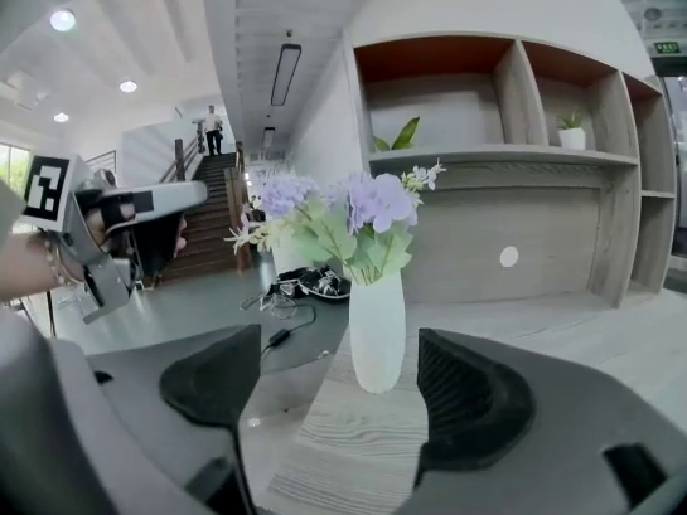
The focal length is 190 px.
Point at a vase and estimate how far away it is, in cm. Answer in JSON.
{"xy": [380, 334], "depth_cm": 20.7}
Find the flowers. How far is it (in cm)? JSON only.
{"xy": [358, 215], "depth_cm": 16.8}
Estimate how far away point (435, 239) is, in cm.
40.9
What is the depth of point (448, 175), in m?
0.358
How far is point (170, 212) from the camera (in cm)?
14.3
